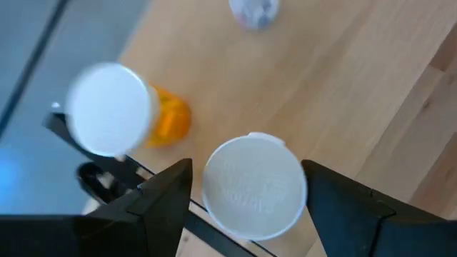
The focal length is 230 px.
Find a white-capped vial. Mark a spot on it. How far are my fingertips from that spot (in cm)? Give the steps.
Where the fingertips would meet: pixel (251, 170), depth: about 11.0 cm
White-capped vial: pixel (255, 186), depth: about 9.2 cm
Forward = object depth - fingertip depth = 9.2 - 11.0 = -1.8 cm
Right of the fingertips: about 0.0 cm
Down from the fingertips: about 0.3 cm
Distance = sqrt(forward^2 + right^2 + down^2) = sqrt((-1.8)^2 + 0.0^2 + 0.3^2) = 1.8 cm
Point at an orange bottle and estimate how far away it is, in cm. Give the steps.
Position in the image: (125, 110)
Edges: (103, 155), (145, 81)
Size in the image = sqrt((145 - 103)^2 + (155 - 81)^2) = 85 px
Actual size: about 4.1 cm
Depth = focal length * actual size / size in the image = 230 * 4.1 / 85 = 11.1 cm
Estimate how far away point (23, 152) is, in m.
1.406
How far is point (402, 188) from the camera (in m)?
0.281
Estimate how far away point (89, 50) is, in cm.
135.9
